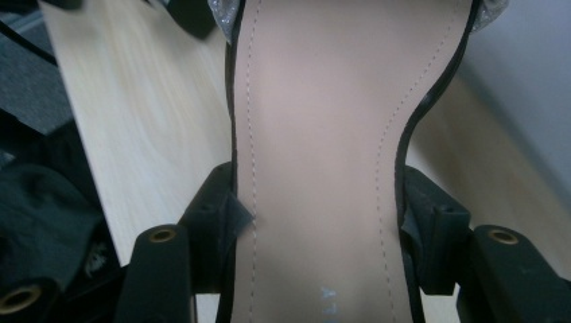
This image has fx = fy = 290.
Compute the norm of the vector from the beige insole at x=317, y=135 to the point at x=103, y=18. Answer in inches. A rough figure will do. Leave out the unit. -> 10
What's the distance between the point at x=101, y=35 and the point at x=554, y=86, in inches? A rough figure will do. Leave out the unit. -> 13
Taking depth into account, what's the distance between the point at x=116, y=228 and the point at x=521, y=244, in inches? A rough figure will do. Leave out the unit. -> 9
